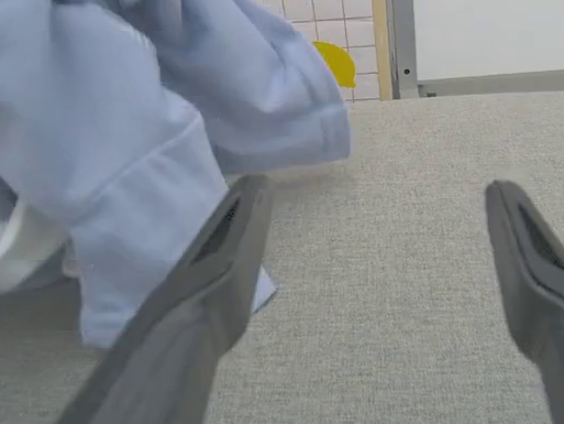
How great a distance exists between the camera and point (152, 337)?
3.13 inches

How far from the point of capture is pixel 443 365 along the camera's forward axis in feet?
0.777

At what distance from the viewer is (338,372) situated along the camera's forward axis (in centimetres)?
24.4

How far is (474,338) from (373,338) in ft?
0.150

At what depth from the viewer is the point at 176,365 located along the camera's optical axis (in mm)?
78

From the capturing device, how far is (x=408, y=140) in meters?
0.388

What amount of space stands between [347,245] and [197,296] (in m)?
0.223

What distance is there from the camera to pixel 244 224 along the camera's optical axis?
100mm

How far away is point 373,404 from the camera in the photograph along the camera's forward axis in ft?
0.753

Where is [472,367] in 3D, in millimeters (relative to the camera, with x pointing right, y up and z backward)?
(82, -67, -234)

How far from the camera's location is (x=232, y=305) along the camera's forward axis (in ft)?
0.303

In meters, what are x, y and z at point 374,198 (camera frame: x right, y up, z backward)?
(0.058, 0.008, -0.334)

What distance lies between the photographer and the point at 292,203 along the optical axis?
0.341 metres

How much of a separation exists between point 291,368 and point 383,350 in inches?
1.61

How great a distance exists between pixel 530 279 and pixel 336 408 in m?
0.164

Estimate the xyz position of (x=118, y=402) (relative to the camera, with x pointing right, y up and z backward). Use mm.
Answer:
(-19, -22, -71)
